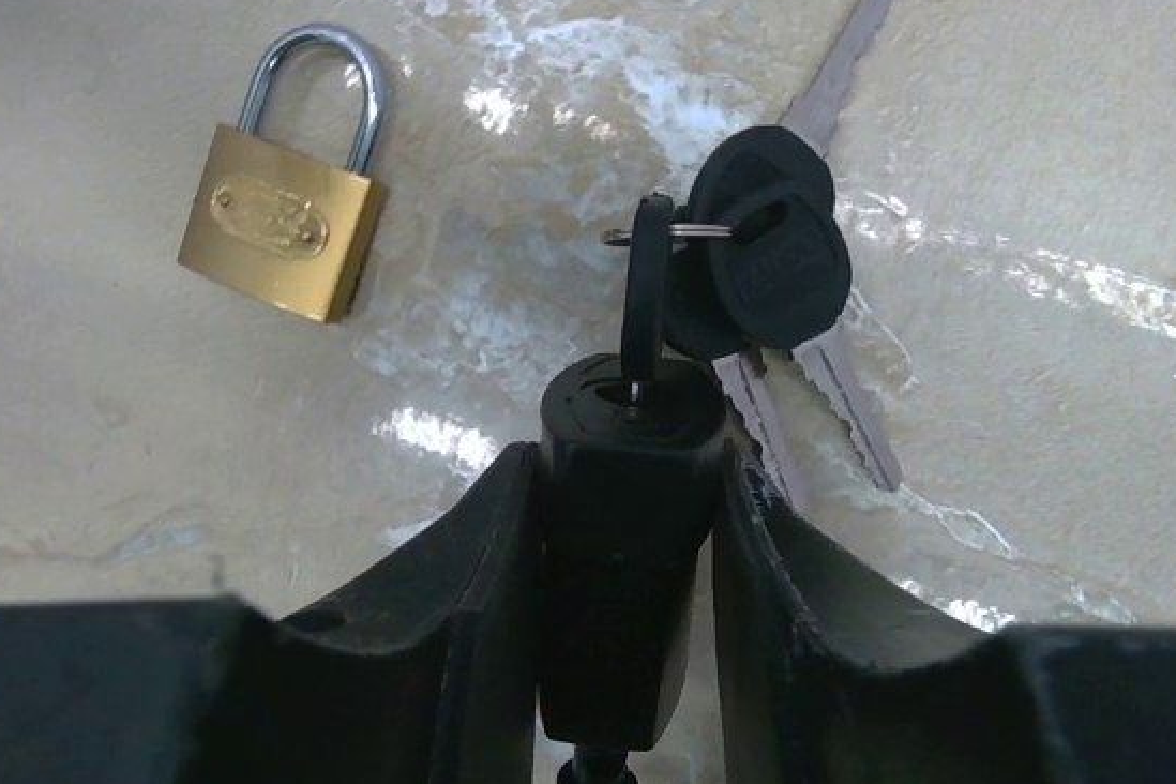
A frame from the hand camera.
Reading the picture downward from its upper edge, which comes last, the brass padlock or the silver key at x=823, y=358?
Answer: the silver key
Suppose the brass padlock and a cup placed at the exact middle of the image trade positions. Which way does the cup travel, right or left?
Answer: left
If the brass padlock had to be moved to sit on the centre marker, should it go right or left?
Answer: right
